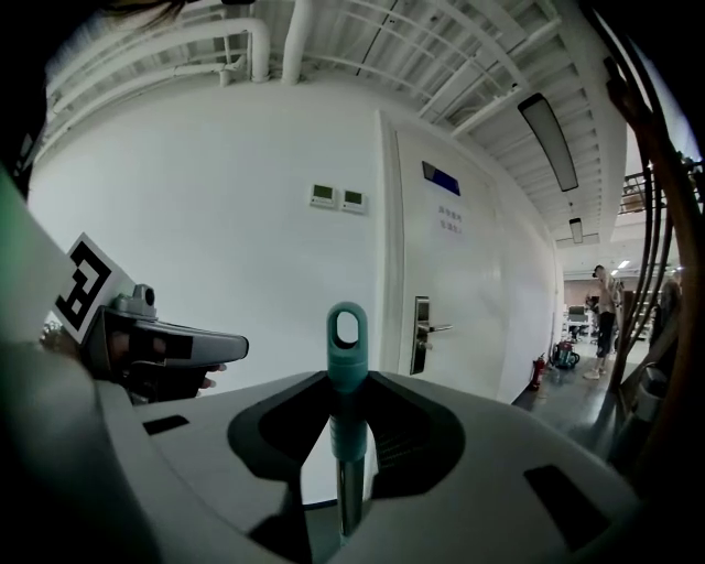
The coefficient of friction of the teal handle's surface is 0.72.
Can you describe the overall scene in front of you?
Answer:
You are facing a white wall with a closed white door in an indoor space with exposed pipes on the ceiling. A teal-handled object with a hole at its end is right in front of you, between the dark gripper fingers. To the right, a passage leads past a red fire extinguisher and a standing person toward a brighter work area.
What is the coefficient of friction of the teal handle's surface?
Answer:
The coefficient of friction of the teal handle's surface is 0.72.
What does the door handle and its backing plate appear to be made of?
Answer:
They appear to be made of metal.
Along the viewing direction, how far away is the spot at (372, 318) (centimeters)? Just the number.
Answer:
59
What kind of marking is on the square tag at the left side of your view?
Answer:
It has a blocky black-and-white pattern, like a fiducial marker.
